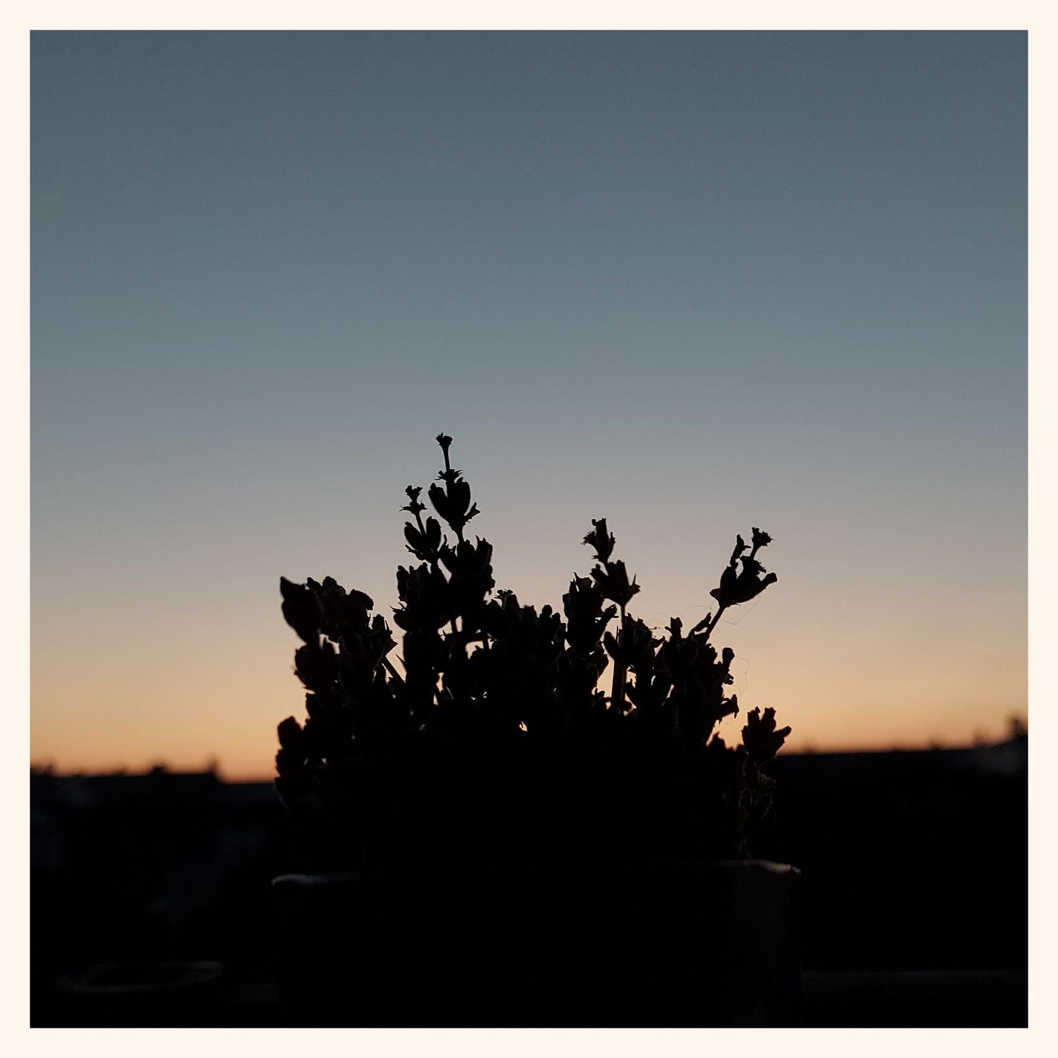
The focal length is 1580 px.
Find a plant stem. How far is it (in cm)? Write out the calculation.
Location: (618, 669)
Endpoints: (621, 710), (622, 605)
Size in pixels = sqrt((622 - 621)**2 + (710 - 605)**2) = 105 px
Physical size ~ 3.0 cm
Depth = focal length * physical size / size in pixels = 1580 * 3.0 / 105 = 45.1 cm
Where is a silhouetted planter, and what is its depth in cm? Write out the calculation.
Location: (544, 945)
Endpoints: (281, 949), (797, 940)
Size in pixels = sqrt((797 - 281)**2 + (949 - 940)**2) = 516 px
Physical size ~ 12.9 cm
Depth = focal length * physical size / size in pixels = 1580 * 12.9 / 516 = 39.5 cm
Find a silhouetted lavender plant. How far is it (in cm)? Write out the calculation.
Location: (513, 713)
Endpoints: (306, 696), (784, 734)
Size in pixels = sqrt((784 - 306)**2 + (734 - 696)**2) = 480 px
Physical size ~ 13.0 cm
Depth = focal length * physical size / size in pixels = 1580 * 13.0 / 480 = 42.8 cm
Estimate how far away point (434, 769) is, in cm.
40.9
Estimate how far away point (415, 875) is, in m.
0.399
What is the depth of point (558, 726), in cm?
41.7
